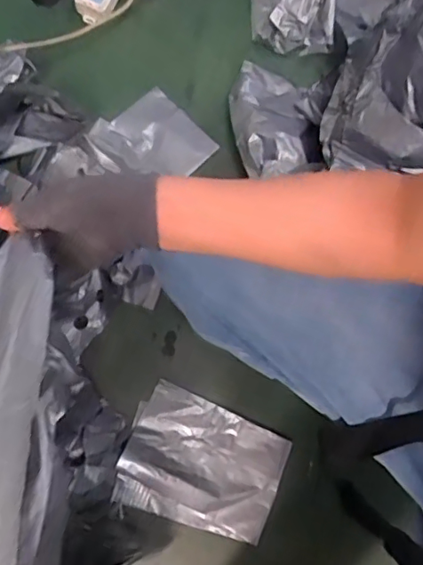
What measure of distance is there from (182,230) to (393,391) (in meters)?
0.249

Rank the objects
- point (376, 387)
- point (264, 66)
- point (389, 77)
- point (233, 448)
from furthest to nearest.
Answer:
point (264, 66)
point (233, 448)
point (389, 77)
point (376, 387)

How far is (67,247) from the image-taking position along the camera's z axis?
0.471 meters

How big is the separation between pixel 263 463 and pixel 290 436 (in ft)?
0.174

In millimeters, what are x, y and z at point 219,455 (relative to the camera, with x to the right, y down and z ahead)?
(12, 243, 796)

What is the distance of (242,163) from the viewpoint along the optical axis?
84.9cm

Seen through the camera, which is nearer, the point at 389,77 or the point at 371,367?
the point at 371,367

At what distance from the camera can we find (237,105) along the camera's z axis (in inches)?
33.16

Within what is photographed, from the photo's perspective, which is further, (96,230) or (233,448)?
(233,448)

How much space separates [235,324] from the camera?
590 millimetres

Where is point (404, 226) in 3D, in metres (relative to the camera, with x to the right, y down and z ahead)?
(0.137, -0.040, 0.394)

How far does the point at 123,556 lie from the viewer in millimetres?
734

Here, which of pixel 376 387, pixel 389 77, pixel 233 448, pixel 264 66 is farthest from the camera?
pixel 264 66

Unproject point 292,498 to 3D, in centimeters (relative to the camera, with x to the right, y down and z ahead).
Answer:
(11.5, 30.5, 80.0)

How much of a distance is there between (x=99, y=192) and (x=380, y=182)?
0.722 ft

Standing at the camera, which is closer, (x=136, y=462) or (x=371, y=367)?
(x=371, y=367)

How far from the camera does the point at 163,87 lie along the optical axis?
898 millimetres

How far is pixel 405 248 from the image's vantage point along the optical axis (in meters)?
0.404

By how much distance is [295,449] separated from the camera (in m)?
0.801

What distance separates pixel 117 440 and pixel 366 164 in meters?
0.501

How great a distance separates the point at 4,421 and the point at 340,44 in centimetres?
75.7

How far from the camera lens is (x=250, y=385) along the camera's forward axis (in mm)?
810

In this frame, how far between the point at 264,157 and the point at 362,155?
0.149 m
